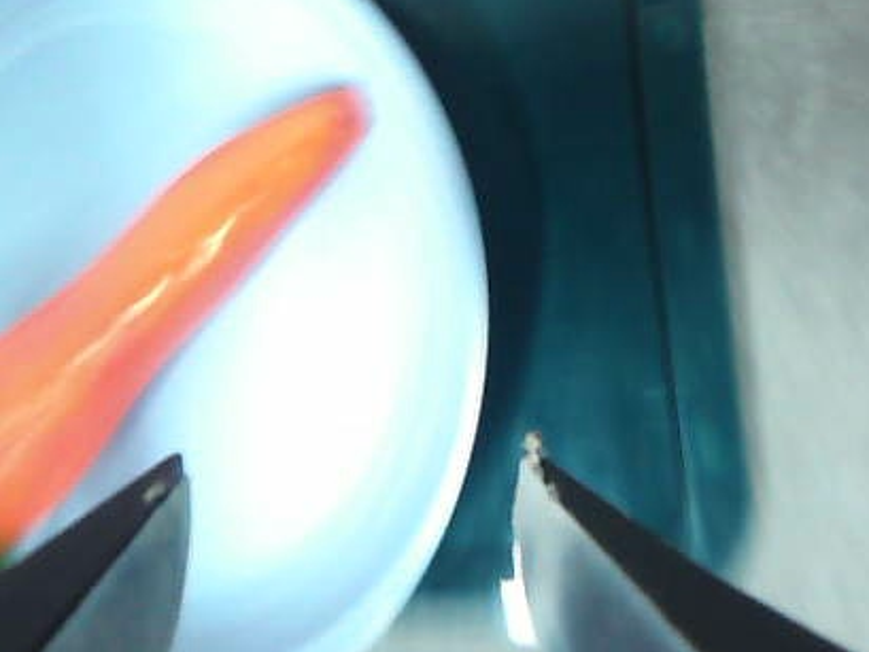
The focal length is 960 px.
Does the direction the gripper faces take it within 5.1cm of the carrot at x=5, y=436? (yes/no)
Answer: no
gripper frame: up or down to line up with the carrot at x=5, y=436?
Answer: down
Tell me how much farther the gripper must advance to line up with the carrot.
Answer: 8.0cm
